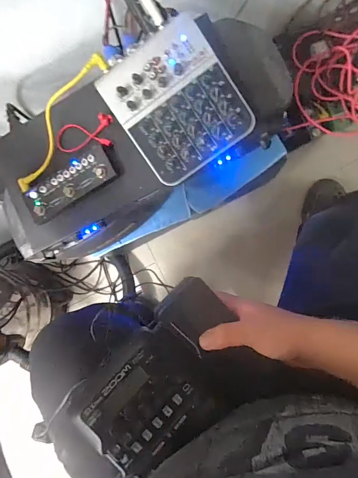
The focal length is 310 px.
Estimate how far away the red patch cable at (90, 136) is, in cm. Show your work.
Opposite edges: (59, 131), (113, 121)
True size ~ 9.0 cm
Size in pixels = sqrt((113 - 59)**2 + (131 - 121)**2) = 55 px
Distance = focal length * true size / size in pixels = 310 * 9.0 / 55 = 50.7 cm
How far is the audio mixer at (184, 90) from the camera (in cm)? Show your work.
Opposite edges: (140, 45), (217, 156)
True size ~ 19.4 cm
Size in pixels = sqrt((217 - 140)**2 + (156 - 45)**2) = 135 px
Distance = focal length * true size / size in pixels = 310 * 19.4 / 135 = 44.5 cm
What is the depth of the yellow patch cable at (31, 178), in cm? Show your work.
Opposite edges: (100, 54), (18, 185)
True size ~ 24.4 cm
Size in pixels = sqrt((100 - 18)**2 + (185 - 54)**2) = 155 px
Distance = focal length * true size / size in pixels = 310 * 24.4 / 155 = 48.8 cm
